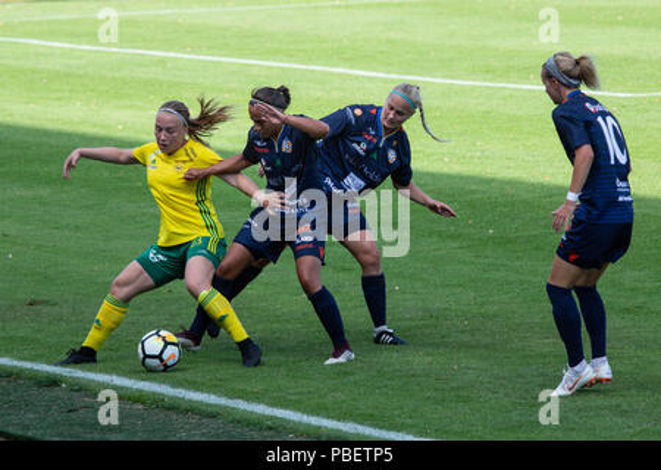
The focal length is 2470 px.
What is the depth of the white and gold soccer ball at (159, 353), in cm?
1695.3
